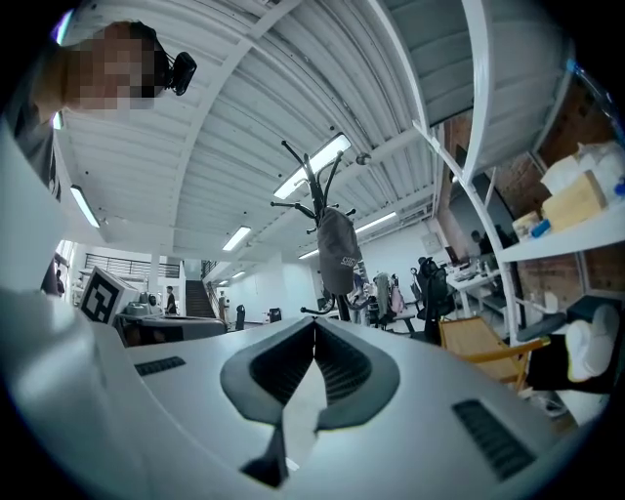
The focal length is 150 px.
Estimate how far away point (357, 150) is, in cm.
169.6
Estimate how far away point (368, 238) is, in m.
4.881
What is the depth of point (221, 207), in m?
2.525
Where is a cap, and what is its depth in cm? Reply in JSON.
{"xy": [339, 252], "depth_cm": 40.8}
